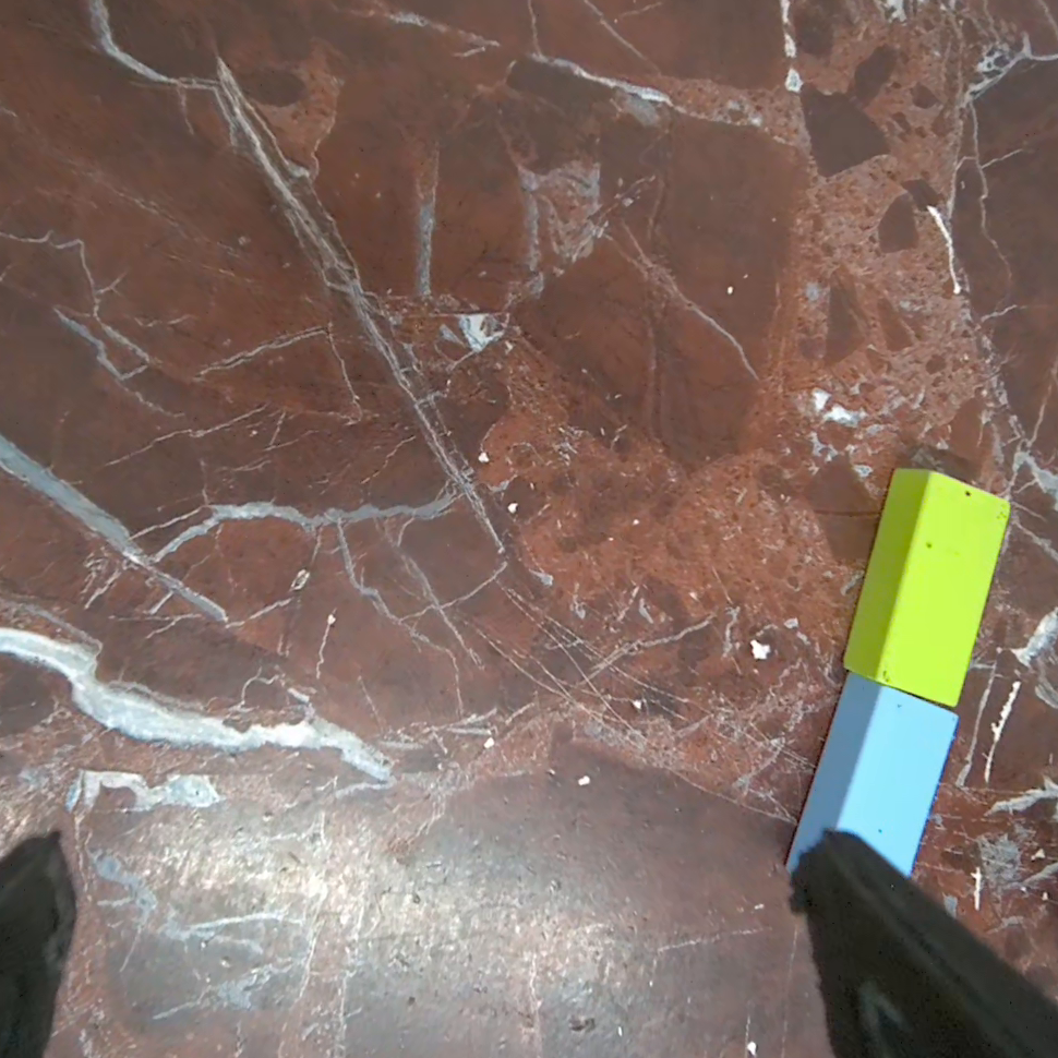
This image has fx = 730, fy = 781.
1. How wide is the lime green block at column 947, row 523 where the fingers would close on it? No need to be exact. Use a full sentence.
In reality, the lime green block at column 947, row 523 is 34 mm wide.
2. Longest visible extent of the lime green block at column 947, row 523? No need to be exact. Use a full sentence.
The maximum extent of the lime green block at column 947, row 523 is roughly 59 mm.
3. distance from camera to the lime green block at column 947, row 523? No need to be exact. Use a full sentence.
The lime green block at column 947, row 523 is at a depth of 215 mm.
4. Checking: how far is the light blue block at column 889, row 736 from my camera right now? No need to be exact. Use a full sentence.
From the lens, the light blue block at column 889, row 736 is about 212 mm away.
